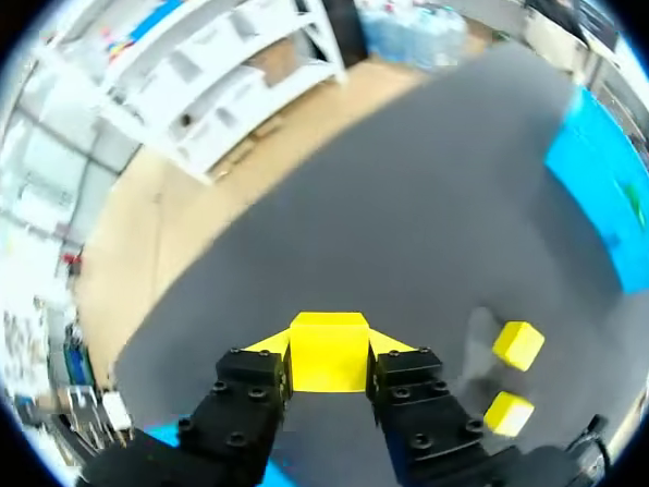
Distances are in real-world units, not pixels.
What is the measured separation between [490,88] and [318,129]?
1.104 meters

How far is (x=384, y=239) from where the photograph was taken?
0.635 ft

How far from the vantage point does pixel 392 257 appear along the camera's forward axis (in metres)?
0.188

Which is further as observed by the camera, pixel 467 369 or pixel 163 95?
pixel 163 95

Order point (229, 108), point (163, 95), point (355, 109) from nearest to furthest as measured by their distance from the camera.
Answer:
1. point (163, 95)
2. point (229, 108)
3. point (355, 109)

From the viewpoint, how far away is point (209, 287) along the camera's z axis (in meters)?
0.229

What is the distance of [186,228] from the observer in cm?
125.6

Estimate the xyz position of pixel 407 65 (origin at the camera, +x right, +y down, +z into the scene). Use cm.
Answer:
(54.6, -118.3, 111.2)

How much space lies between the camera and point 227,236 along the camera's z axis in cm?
23.8

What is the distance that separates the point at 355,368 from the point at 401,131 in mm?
229

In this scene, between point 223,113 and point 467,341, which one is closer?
point 467,341

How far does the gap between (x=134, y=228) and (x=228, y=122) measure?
1.252 meters

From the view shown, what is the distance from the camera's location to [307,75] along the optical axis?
3.712ft

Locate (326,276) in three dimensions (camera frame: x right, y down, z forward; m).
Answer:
(0.001, 0.028, 0.199)

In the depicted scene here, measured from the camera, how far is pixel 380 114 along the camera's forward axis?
230mm

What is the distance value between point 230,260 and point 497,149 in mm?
316

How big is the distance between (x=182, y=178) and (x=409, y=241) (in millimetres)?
1715

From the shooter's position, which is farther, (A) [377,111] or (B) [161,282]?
(B) [161,282]

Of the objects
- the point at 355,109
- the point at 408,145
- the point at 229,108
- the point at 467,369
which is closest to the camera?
the point at 467,369

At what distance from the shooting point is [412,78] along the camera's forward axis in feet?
3.735

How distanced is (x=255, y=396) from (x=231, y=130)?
137.0 centimetres

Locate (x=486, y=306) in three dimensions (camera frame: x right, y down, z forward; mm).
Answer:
(137, 54, 154)

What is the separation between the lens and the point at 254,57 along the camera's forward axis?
90.5cm
